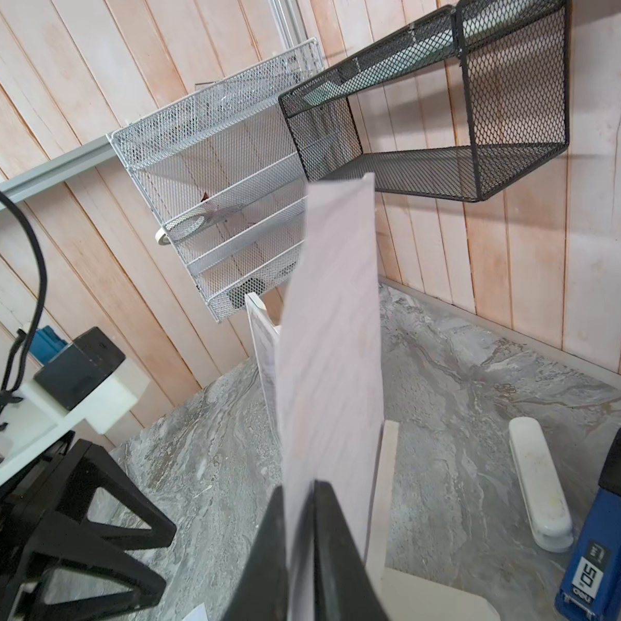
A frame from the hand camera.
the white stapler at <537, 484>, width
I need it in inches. 1.3
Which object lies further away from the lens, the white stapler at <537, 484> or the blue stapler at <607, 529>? white stapler
